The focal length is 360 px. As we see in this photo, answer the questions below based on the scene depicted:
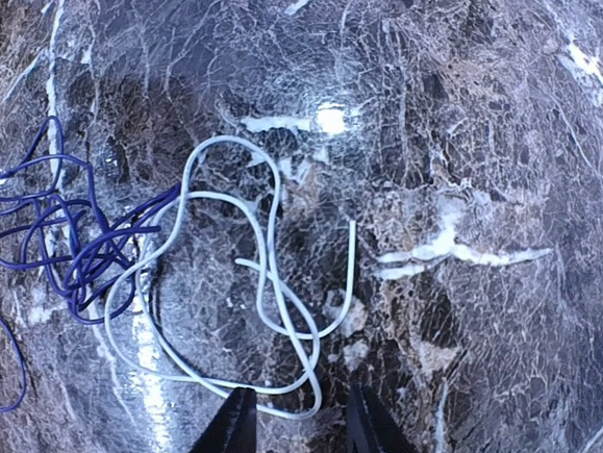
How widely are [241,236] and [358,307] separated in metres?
0.048

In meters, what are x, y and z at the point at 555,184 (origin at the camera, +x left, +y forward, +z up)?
(-0.101, 0.117, 0.016)

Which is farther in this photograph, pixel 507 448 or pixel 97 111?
pixel 97 111

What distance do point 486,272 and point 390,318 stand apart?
3.9cm

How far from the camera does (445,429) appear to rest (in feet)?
0.363

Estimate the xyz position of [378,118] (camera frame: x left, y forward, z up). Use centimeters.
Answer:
(-2.8, 12.6, 4.0)

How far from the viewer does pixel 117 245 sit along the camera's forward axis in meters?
0.126

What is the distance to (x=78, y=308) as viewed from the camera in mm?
122

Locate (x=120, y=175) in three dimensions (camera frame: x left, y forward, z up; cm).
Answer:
(7.4, 13.2, 2.1)

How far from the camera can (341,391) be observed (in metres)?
0.116

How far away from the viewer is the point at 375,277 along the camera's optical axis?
0.119 meters

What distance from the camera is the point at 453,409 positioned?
4.38 inches

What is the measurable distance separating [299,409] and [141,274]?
0.253 feet

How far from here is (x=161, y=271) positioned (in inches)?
4.95

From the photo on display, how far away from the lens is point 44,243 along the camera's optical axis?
0.127m

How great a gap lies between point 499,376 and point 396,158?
0.090 metres

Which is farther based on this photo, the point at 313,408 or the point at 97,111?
the point at 97,111

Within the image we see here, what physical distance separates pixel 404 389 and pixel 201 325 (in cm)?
7.6

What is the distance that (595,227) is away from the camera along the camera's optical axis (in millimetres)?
113
